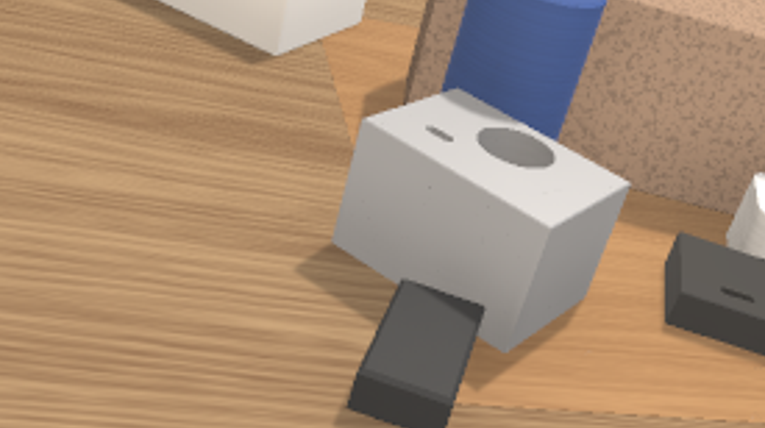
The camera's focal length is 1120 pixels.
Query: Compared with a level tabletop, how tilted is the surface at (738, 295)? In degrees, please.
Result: 2
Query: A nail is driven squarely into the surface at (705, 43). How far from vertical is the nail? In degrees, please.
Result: 90
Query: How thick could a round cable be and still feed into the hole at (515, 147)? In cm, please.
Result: 2.7
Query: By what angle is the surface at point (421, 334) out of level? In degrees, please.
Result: 0
